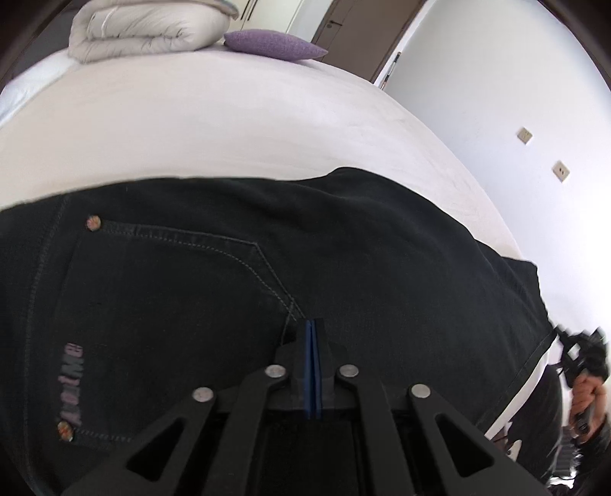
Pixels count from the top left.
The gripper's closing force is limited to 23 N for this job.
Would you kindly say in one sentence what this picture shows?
It shows a wide-angle view from a gripper's camera of a dark garment laid out on a light-coloured bed in a room.
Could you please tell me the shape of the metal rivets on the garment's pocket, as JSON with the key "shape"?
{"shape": "round"}
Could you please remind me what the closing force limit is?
It is 23 N.
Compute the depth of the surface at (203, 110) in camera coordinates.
26.2 cm
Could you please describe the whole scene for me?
A dark pair of trousers or similar garment, with a stitched pocket and metal rivets, is spread out on a pale bed, with a black gripper in front of it. Folded bedding and a purple cushion lie at the far side of the bed, with a door and a white wall beyond. At the right edge, a hand is holding a dark device.
